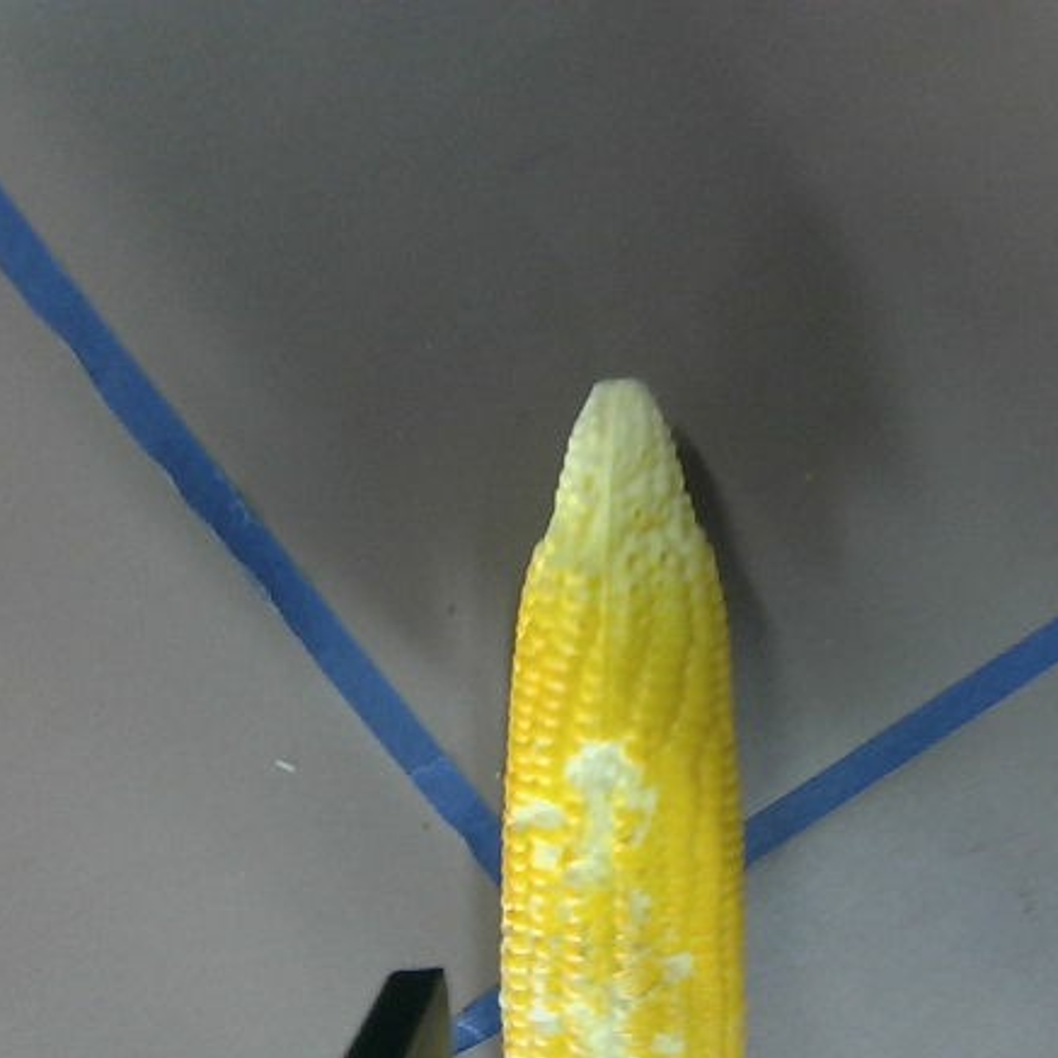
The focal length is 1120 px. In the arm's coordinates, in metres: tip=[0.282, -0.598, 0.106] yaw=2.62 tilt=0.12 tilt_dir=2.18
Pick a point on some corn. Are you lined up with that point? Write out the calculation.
Corn: pixel (623, 836)
Spot straight below the gripper: (725, 819)
Error right in the picture ~ -0.020 m
Error up in the picture ~ 0.001 m
Picture right, in the arm's axes = (cos(yaw), sin(yaw)) = (cos(2.62), sin(2.62)) = (-0.867, 0.498)
Picture up, in the arm's axes = (-sin(yaw), cos(yaw)) = (-0.498, -0.867)
Move = error right * picture right + error up * picture up = -0.020 * (-0.867, 0.498) + 0.001 * (-0.498, -0.867) = (0.017, -0.011) m
Target = tip + move = (0.282, -0.598) + (0.017, -0.011) = (0.299, -0.609) m
Length of the move = sqrt(0.017**2 + (-0.011)**2) = 0.02025 m
Lined up (within 0.02 m)? 0.02025 >= 0.02, so no
